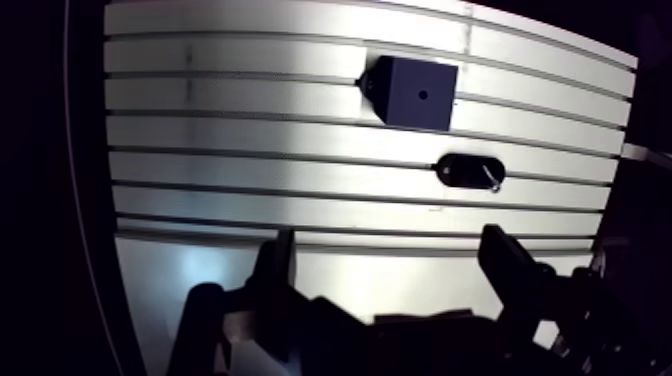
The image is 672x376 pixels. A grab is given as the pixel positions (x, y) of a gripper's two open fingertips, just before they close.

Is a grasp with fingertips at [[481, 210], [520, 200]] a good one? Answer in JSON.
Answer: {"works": false, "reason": "misses"}

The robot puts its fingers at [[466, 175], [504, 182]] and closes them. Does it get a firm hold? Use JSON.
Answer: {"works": true}

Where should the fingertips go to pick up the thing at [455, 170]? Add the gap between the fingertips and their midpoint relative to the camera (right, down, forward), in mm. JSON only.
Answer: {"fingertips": [[463, 191], [504, 184]], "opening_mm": 64, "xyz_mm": [219, -5, 486]}

